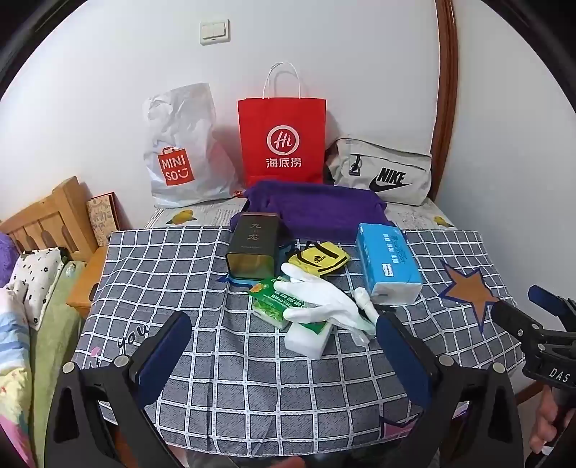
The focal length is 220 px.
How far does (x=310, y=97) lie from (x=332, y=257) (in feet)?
1.69

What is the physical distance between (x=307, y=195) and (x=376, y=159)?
0.23m

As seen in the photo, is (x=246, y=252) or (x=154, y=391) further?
(x=246, y=252)

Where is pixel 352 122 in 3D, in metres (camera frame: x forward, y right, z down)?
(0.621, 0.228, -0.425)

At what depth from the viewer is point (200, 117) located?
424 mm

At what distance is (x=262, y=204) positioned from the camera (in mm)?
534

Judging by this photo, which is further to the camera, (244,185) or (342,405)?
(244,185)

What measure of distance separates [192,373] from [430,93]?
3.415 feet

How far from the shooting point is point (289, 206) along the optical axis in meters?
0.56

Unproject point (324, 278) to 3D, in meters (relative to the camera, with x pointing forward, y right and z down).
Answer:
(0.385, 0.071, 0.049)

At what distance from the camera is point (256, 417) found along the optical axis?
8.24 inches

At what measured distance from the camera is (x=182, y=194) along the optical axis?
1.756 ft

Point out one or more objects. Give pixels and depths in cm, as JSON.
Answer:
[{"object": "white glove", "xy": [316, 296], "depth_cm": 27.8}, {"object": "folded purple towel", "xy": [316, 210], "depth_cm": 54.7}, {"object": "white sponge block", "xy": [308, 336], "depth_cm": 26.1}, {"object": "red paper bag", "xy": [282, 139], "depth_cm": 53.3}, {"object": "grey pouch", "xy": [385, 173], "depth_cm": 56.1}, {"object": "white plastic bag", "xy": [179, 144], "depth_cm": 43.6}]

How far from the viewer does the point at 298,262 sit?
1.229 feet

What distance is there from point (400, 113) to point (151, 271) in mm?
886

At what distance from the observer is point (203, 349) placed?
0.28m

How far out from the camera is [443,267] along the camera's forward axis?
39.7cm

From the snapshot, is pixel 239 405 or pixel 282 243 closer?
pixel 239 405
